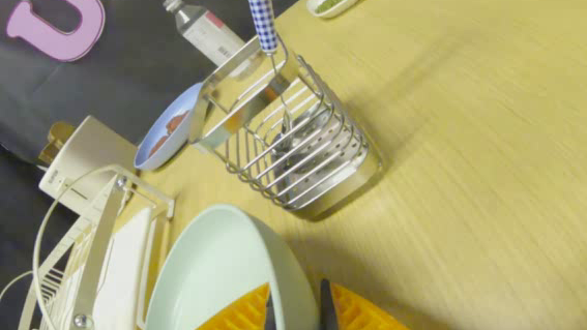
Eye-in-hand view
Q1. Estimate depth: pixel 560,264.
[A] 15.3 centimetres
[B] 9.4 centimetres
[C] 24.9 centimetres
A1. B

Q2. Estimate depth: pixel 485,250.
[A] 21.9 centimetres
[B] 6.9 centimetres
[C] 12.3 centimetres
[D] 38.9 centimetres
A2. C

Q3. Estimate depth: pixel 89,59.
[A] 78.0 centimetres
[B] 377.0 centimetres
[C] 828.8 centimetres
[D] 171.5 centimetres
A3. A

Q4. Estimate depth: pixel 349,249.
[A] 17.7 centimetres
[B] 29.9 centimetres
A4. A

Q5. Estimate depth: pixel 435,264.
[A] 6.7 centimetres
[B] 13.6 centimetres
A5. B

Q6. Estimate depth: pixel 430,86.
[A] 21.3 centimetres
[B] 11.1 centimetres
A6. A

